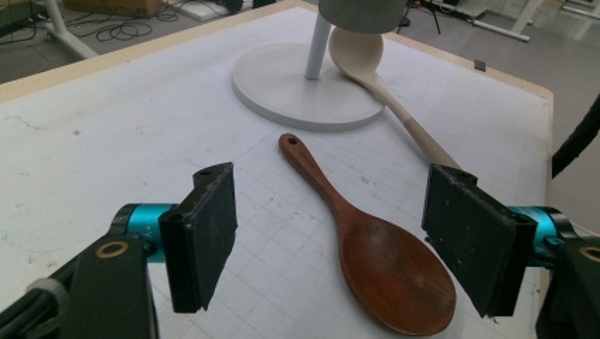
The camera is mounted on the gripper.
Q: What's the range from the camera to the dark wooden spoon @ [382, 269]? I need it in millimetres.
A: 227 millimetres
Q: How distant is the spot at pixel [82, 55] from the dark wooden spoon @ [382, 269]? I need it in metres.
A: 1.711 metres
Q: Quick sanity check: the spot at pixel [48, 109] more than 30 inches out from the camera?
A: no
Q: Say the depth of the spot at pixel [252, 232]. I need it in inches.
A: 9.6 inches
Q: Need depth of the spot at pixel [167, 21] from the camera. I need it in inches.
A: 76.5 inches
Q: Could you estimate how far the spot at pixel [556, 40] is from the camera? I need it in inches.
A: 112.0 inches
